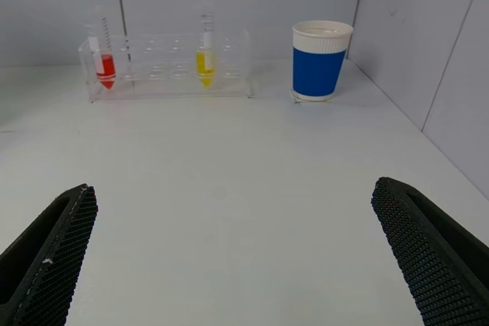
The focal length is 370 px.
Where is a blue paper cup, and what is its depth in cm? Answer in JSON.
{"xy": [322, 37], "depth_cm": 45.3}
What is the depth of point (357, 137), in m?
0.434
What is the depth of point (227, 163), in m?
0.396
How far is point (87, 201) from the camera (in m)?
0.118
